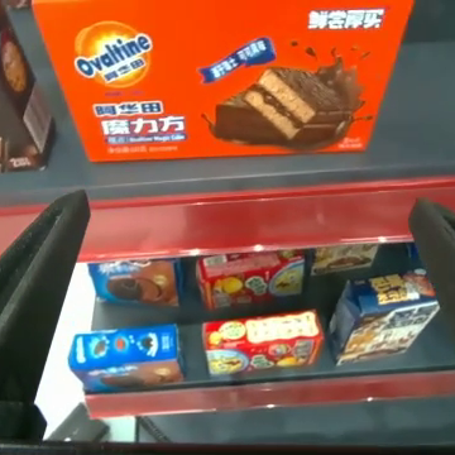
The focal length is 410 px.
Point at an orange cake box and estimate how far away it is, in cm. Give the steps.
Position in the image: (229, 77)
Edges: (60, 80), (387, 80)
Span in pixels = 387 − 60 = 327 px
Real span ≈ 16.9 cm
Distance from the camera = focal length × real span / span in pixels = 410 × 16.9 / 327 = 21.2 cm
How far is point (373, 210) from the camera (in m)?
0.250
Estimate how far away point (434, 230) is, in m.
0.109
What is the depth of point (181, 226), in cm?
24.9
